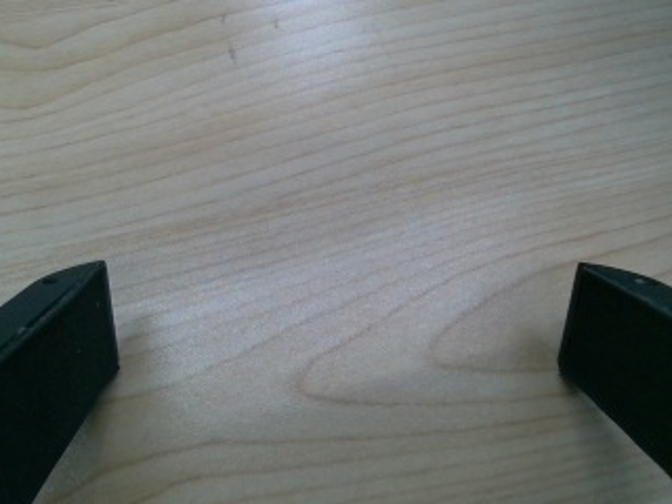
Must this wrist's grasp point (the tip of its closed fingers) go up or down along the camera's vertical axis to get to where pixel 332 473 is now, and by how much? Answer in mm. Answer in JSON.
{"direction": "down", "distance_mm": 40}

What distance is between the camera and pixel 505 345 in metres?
0.113

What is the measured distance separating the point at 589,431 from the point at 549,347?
0.019m

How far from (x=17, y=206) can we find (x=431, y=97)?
4.83 inches

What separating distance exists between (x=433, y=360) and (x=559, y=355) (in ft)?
0.102

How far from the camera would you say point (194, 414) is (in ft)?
0.321

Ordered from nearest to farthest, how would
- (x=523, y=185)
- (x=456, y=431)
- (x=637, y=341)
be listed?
(x=637, y=341)
(x=456, y=431)
(x=523, y=185)

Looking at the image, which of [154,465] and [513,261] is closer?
[154,465]

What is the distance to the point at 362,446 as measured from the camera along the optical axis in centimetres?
10.0

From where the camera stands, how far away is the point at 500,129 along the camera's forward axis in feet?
0.454

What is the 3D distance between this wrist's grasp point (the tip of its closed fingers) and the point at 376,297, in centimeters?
1.1

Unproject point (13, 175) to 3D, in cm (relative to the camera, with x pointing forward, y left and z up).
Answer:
(11.9, 9.0, 2.1)

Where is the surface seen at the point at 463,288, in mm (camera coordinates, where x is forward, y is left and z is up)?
(119, -32, -9)

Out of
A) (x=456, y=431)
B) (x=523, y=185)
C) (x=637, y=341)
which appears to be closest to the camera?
(x=637, y=341)

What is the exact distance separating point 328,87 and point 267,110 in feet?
0.067

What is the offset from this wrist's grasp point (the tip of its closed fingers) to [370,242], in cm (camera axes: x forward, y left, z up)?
(0.6, -0.9, 1.0)

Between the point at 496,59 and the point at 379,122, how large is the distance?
5.0cm

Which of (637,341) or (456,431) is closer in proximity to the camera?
(637,341)

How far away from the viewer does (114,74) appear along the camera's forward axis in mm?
139

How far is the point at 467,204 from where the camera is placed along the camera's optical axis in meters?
0.129

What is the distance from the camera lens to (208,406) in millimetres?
99

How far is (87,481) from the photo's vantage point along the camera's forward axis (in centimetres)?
9.2

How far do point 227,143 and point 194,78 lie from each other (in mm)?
28

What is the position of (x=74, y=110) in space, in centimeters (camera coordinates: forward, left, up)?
(13.0, 7.9, 4.3)

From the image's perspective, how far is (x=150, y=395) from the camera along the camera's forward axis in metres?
0.099

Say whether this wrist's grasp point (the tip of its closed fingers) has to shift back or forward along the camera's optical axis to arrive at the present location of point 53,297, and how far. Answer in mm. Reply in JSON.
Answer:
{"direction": "back", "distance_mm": 44}

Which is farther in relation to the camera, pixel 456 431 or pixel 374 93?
pixel 374 93
